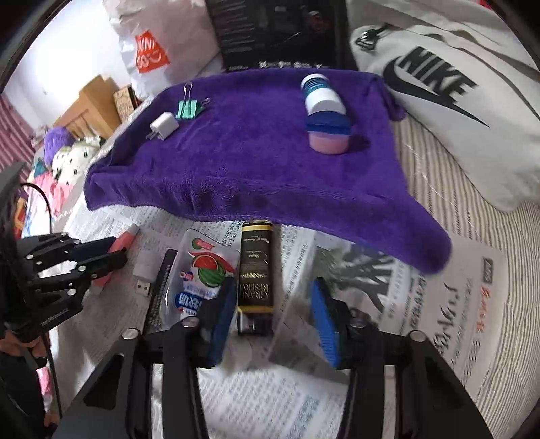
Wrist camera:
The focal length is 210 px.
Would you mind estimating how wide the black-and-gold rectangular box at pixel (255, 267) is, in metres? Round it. 0.02 metres
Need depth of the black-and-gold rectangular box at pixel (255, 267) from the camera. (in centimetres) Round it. 13 centimetres
